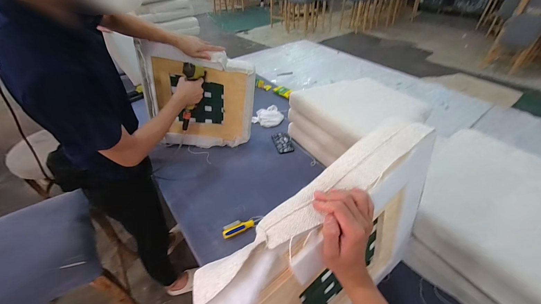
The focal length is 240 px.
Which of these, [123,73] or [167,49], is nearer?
[167,49]

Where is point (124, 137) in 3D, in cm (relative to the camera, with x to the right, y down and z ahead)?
(-43.1, -4.3, 70.9)

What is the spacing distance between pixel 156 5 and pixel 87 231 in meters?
2.03

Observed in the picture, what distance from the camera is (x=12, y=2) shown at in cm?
45.8

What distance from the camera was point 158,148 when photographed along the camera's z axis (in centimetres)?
121.3

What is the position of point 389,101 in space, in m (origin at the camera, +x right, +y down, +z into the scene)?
(0.586, -0.249, 1.179)

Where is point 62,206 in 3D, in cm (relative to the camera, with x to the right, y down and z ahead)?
(-93.7, 24.7, 108.2)

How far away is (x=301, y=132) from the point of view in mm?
1204

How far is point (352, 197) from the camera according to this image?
0.36 meters

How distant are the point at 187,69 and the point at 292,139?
2.056 ft

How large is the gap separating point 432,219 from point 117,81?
3.201 feet

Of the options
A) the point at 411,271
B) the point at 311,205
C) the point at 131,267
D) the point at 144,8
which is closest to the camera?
the point at 311,205

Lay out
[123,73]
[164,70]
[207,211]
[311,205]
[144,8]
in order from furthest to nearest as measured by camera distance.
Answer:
1. [144,8]
2. [123,73]
3. [164,70]
4. [207,211]
5. [311,205]

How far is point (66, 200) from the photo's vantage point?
110.0 cm

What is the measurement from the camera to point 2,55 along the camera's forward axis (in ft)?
1.67

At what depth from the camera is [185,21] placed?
7.696 feet

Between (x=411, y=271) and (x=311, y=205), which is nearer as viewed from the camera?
(x=311, y=205)

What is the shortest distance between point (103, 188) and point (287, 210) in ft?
2.53

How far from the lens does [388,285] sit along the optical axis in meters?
0.74

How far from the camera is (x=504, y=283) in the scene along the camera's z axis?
1.708ft

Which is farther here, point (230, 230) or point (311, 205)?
point (230, 230)

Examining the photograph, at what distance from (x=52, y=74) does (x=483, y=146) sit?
1237 mm

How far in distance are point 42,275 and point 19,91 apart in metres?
0.81
